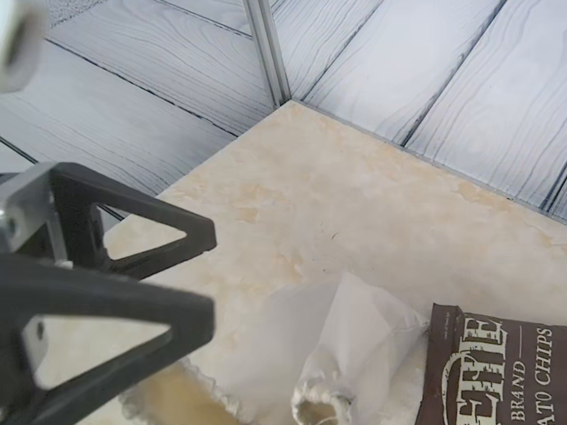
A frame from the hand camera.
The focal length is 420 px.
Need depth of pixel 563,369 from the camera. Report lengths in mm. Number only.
324
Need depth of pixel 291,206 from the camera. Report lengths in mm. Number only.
584
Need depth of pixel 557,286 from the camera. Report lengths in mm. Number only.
406
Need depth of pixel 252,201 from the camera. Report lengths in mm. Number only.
610
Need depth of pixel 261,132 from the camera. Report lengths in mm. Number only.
712
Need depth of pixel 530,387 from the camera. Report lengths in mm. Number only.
323
